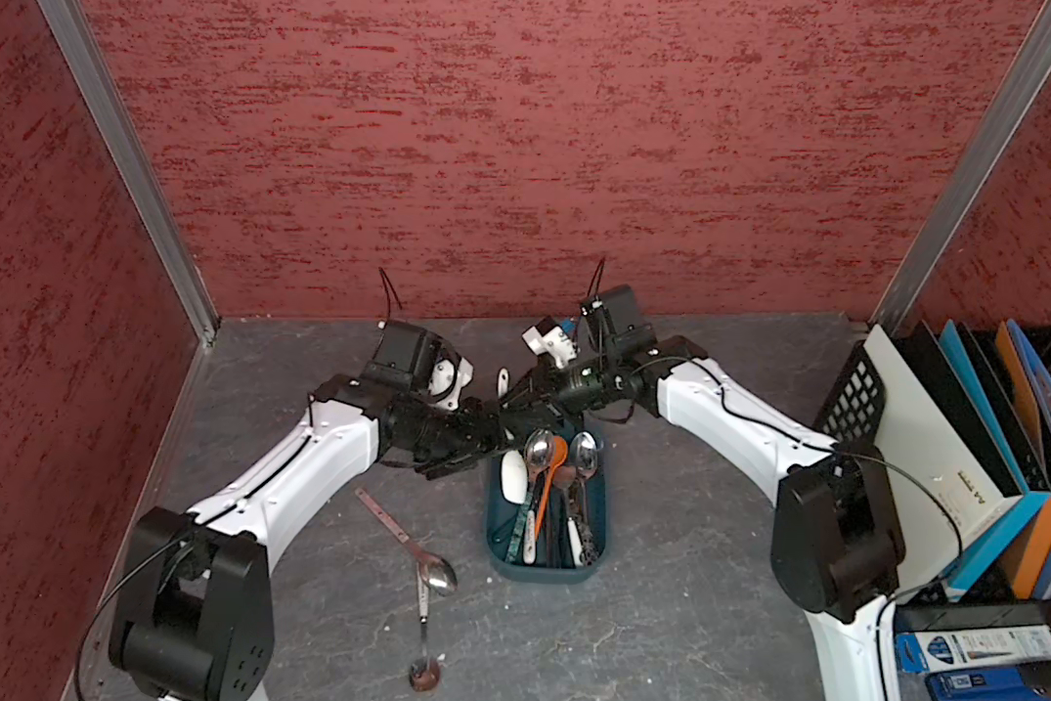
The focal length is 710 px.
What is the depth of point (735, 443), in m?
0.64
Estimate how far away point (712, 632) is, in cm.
89.6
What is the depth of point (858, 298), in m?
1.23
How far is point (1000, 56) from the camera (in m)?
0.91
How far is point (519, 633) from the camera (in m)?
0.89
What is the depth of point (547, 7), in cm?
85.3
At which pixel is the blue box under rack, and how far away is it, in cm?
(963, 668), 84.8 cm
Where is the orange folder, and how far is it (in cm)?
(1028, 576), 81.4 cm
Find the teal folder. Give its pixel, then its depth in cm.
(973, 569), 78.5 cm
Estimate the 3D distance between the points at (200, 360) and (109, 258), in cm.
28.6
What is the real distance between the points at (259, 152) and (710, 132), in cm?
63.8
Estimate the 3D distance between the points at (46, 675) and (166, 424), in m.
0.41
